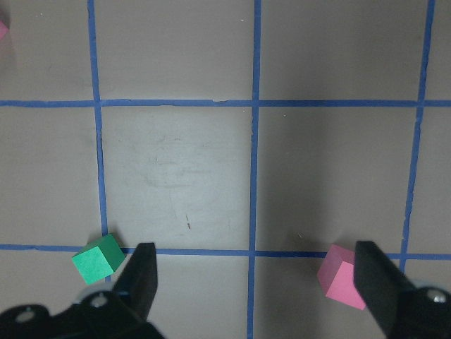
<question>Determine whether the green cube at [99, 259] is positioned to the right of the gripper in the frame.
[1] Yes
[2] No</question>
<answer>[2]</answer>
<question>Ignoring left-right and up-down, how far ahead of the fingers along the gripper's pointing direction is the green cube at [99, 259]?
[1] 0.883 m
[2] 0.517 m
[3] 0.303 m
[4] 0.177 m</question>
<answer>[3]</answer>
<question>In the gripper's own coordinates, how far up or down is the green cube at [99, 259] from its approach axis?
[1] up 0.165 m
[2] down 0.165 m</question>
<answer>[2]</answer>
